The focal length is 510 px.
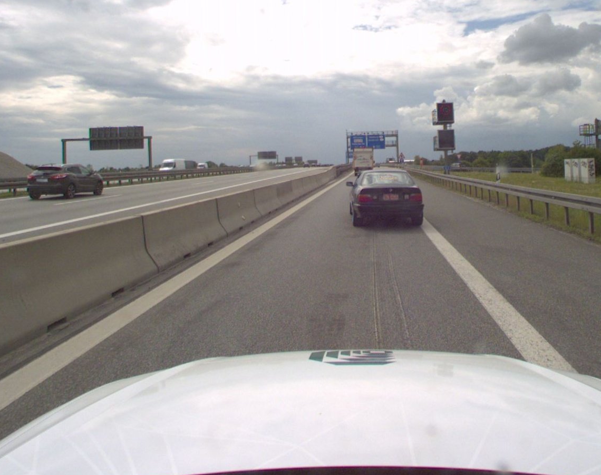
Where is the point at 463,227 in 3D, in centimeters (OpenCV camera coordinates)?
(376, -23, 1153)

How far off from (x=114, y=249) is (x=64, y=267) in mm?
1034

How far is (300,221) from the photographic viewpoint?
44.7 ft

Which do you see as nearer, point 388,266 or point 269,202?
point 388,266

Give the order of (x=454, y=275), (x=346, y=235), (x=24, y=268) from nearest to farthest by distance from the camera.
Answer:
(x=24, y=268) → (x=454, y=275) → (x=346, y=235)

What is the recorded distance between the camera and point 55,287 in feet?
17.8

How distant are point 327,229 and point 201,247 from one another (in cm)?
350

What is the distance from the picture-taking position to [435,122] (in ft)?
139

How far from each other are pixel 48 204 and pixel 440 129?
100 ft

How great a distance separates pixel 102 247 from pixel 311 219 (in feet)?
26.6

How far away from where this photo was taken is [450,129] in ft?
135

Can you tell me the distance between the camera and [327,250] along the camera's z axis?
8.99 metres

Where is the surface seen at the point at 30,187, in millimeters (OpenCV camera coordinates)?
(-10489, -2017, 21047)

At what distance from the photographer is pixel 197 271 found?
295 inches

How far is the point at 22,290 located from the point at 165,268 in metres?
2.79

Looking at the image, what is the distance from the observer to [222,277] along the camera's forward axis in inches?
283

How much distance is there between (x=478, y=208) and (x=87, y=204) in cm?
1452

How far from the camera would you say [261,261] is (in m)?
8.11

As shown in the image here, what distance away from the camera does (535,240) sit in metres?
9.40

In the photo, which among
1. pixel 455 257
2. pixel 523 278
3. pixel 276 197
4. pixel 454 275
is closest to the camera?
pixel 523 278

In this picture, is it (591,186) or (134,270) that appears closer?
(134,270)

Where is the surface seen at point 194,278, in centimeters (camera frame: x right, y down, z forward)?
(-137, 51, 712)
